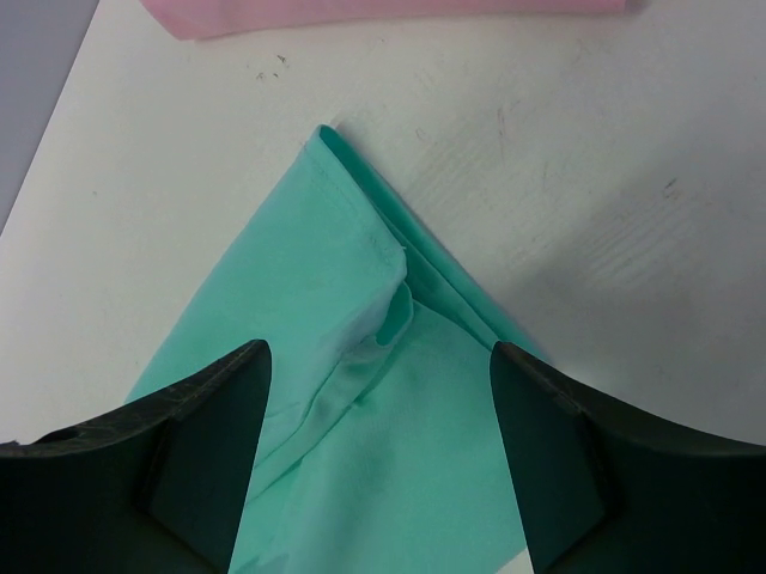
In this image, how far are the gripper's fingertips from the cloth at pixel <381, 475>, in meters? 0.095 meters
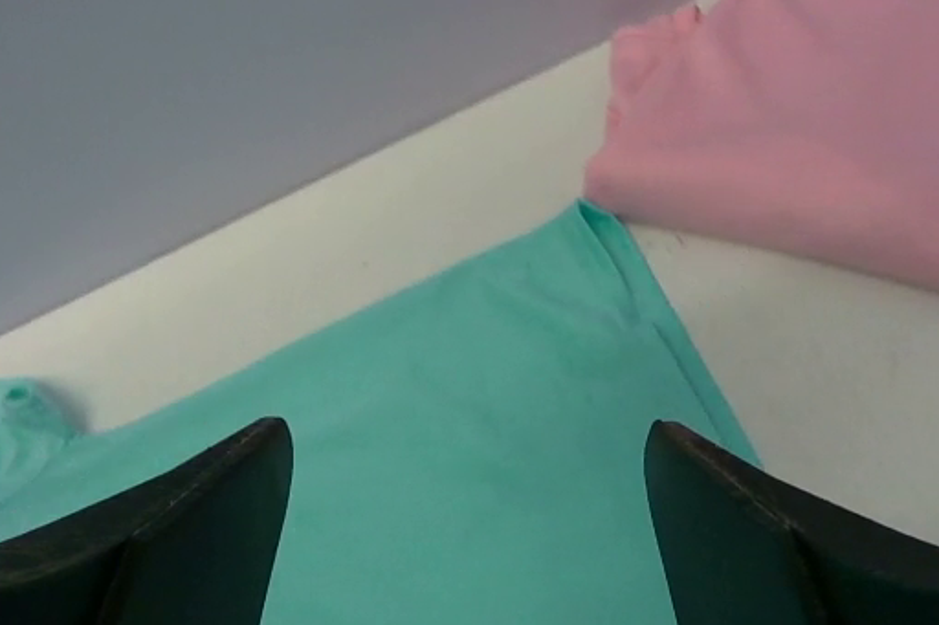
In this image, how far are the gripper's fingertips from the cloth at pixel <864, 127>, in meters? 0.321 meters
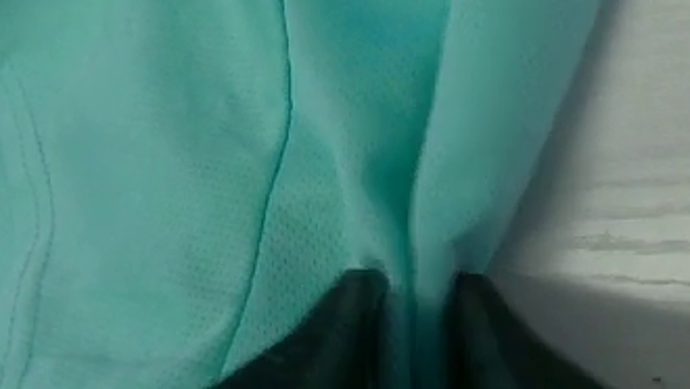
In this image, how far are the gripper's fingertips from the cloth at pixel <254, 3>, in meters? 0.075 meters
